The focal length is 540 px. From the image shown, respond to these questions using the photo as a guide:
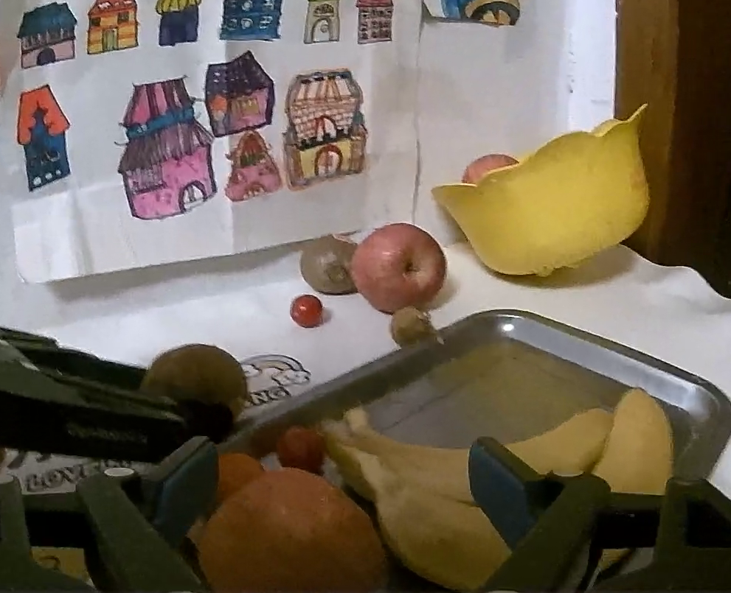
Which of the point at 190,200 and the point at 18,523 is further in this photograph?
the point at 190,200

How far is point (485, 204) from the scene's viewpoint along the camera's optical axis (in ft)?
1.404

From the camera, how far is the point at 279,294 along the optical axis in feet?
1.548

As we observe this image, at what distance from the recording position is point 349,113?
48.2cm

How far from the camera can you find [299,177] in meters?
0.474

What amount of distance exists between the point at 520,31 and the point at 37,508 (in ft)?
2.006

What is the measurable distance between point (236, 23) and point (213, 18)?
2.0cm

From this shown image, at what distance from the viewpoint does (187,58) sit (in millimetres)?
395

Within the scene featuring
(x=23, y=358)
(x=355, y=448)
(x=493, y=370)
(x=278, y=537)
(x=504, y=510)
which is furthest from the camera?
(x=493, y=370)

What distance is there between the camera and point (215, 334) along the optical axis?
410mm

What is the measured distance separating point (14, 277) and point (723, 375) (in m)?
0.557

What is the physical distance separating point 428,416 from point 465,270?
0.752ft

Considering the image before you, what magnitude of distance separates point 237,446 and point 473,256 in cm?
34.3

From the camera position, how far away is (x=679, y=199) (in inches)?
21.43

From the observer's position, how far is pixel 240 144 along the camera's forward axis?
1.435ft

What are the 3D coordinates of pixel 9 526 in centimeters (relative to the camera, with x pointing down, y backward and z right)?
(3.4, -6.4, -5.2)

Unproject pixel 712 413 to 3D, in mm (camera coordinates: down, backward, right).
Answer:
(69, -283, 212)

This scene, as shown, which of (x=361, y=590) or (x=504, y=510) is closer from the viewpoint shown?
(x=504, y=510)

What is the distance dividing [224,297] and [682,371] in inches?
14.35

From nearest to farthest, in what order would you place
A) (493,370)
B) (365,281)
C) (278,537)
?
(278,537) < (493,370) < (365,281)

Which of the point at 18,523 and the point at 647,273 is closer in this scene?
the point at 18,523

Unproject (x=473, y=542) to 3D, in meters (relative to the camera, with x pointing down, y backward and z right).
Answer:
(0.093, -0.193, 0.042)

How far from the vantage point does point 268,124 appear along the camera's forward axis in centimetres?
44.6
